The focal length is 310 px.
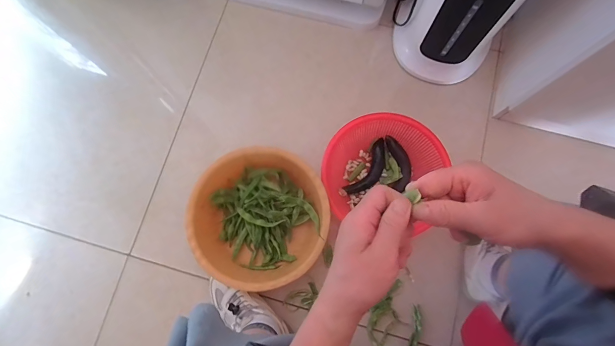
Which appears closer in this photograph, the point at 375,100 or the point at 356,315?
the point at 356,315

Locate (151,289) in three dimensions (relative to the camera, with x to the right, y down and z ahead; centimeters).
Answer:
(-36.9, 27.7, 74.4)

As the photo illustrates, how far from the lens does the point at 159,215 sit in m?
0.798

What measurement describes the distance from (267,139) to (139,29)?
475 mm

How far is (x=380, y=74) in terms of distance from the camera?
849 millimetres

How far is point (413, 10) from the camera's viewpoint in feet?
2.445

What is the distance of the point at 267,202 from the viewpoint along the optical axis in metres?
0.750

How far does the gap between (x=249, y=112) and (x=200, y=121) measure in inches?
5.29

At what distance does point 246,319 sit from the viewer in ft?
2.066

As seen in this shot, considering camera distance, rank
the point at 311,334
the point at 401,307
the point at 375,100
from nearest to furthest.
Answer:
the point at 311,334 → the point at 401,307 → the point at 375,100

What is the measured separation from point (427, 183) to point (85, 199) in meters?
0.835

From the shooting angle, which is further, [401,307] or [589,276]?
[401,307]

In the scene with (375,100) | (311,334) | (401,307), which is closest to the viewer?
(311,334)

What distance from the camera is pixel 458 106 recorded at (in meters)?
0.828

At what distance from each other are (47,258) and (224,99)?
23.04 inches

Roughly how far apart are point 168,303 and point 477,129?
888mm

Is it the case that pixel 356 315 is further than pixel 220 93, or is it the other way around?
pixel 220 93

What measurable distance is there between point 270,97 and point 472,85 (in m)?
0.539

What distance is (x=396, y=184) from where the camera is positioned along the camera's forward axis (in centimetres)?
77.7

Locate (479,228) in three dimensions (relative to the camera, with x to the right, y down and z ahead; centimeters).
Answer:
(14.3, 4.6, 26.1)

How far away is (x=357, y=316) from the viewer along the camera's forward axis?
0.863 feet

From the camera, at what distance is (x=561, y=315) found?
0.345m

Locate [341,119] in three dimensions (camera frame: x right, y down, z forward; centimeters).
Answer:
(9.2, -14.4, 84.7)
